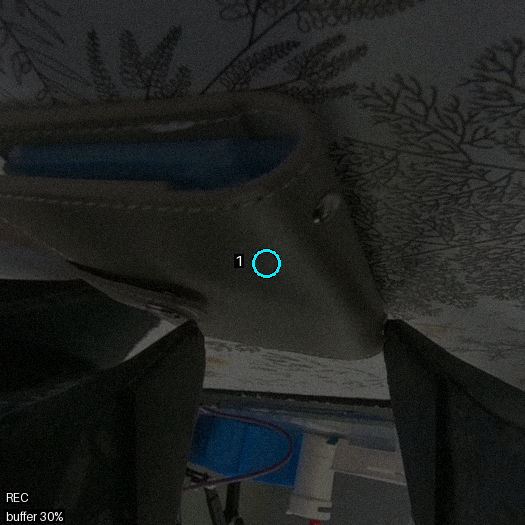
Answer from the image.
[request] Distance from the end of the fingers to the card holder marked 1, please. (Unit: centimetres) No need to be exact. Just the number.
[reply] 6
